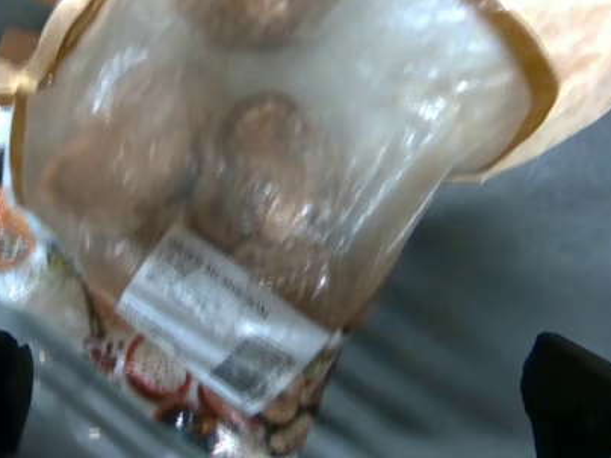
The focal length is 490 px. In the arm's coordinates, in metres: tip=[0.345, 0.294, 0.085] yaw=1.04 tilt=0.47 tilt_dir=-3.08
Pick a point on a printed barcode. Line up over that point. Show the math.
Printed barcode: at (256, 362)
Where the gripper would land: (284, 319)
Error right in the picture ≈ -0.008 m
Error up in the picture ≈ -0.014 m
Picture right, in the arm's axes = (cos(yaw), sin(yaw)) = (cos(1.04), sin(1.04)) = (0.506, 0.862)
Picture up, in the arm's axes = (-sin(yaw), cos(yaw)) = (-0.862, 0.506)
Move = error right × picture right + error up × picture up = -0.008 × (0.506, 0.862) + (-0.014) × (-0.862, 0.506) = (0.008, -0.014) m
Target = tip + move = (0.345, 0.294) + (0.008, -0.014) = (0.353, 0.280) m
Distance to move = √(0.008² + (-0.014)²) = 0.016 m
Already lined up (within 0.02 m)? 0.016 < 0.02, so yes
